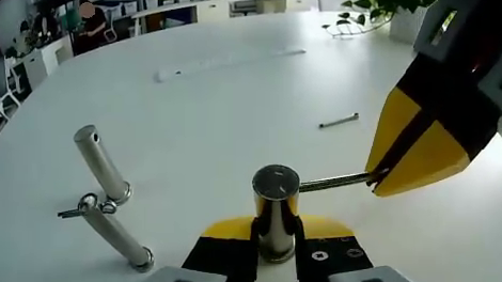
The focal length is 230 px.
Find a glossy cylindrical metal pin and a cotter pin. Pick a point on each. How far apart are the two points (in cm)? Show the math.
Glossy cylindrical metal pin: at (277, 196), depth ≈ 8.6 cm
Cotter pin: at (333, 182), depth ≈ 9.6 cm
Offset across the image ≈ 2.6 cm
Depth offset = 9.6 − 8.6 = 1.0 cm
Total distance = √(offset across the image² + depth offset²) = √(2.6² + 1.0²) = 2.8 cm
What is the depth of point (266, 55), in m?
0.437
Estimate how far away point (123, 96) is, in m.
0.303
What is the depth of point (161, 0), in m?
3.957
